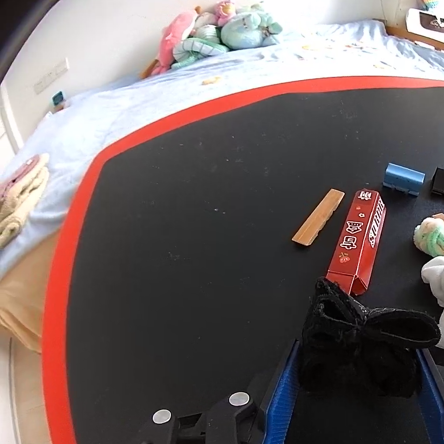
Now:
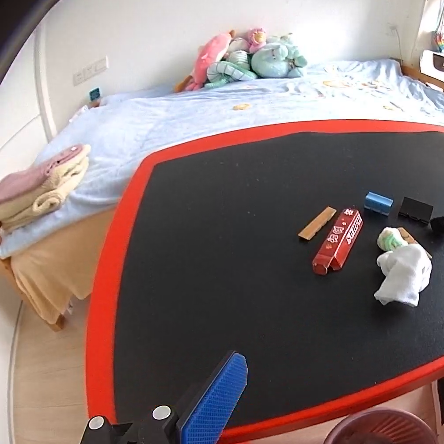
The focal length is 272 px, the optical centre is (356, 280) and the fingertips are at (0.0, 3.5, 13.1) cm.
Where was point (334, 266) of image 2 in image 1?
[357, 288]
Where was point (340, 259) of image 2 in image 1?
[364, 276]
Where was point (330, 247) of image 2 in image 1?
[346, 258]
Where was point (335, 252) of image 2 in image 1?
[357, 266]
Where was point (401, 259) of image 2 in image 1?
out of view
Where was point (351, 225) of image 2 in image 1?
[372, 218]
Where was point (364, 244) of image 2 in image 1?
[394, 243]
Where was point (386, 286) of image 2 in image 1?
out of view
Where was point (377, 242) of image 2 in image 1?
[414, 240]
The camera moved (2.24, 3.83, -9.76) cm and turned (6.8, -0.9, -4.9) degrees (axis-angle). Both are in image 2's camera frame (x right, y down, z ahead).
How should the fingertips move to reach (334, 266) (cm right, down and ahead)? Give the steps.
Same point in image 1: (357, 288)
Lens distortion: small
Without the rotation = (357, 288) rotated by (-6.8, 0.9, 4.9) degrees = (359, 321)
Shift in y = 321 - 266 = 55 px
Pixels from centre = 321 - 280 = 41 px
Depth = (focal length · move down - pixels from centre · move ahead) / shift = (272 · 3.83 - 41 · (-9.76)) / 55 = (1041.76 - (-400.16)) / 55 = 1441.92 / 55 = 26.2 cm
Right of the camera = (x - centre x) · depth / focal length = (334 - 356) · 26.2 / 272 = -2.1 cm
Down from the camera = (y - centre y) · depth / focal length = (266 - 280) · 26.2 / 272 = -1.3 cm
Offset = (right, down, depth) - fingertips = (-2.1, -1.3, 26.2) - (0.0, 3.5, 13.1) = (-2.1, -4.8, 13.1) cm
Between the fingers? no
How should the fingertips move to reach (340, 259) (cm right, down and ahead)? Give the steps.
Same point in image 1: (364, 276)
Lens distortion: small
Without the rotation = (364, 276) rotated by (-6.8, 0.9, 4.9) degrees = (367, 309)
Shift in y = 309 - 259 = 50 px
Pixels from centre = 309 - 280 = 29 px
Depth = (focal length · move down - pixels from centre · move ahead) / shift = (272 · 3.83 - 29 · (-9.76)) / 50 = (1041.76 - (-283.04)) / 50 = 1324.8 / 50 = 26.5 cm
Right of the camera = (x - centre x) · depth / focal length = (340 - 356) · 26.5 / 272 = -1.6 cm
Down from the camera = (y - centre y) · depth / focal length = (259 - 280) · 26.5 / 272 = -2.0 cm
Offset = (right, down, depth) - fingertips = (-1.6, -2.0, 26.5) - (0.0, 3.5, 13.1) = (-1.6, -5.5, 13.4) cm
Between the fingers? no
